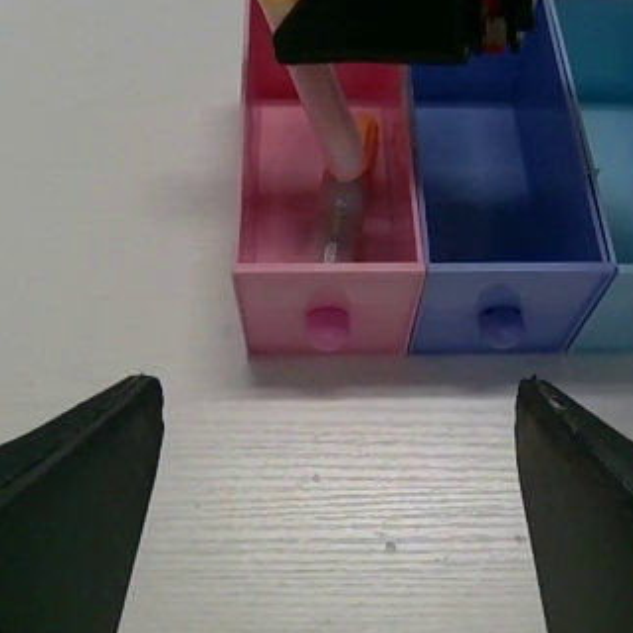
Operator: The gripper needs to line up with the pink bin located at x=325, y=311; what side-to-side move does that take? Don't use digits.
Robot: One centimetre to the left
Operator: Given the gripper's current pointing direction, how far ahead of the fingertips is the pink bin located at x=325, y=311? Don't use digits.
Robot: Twelve centimetres
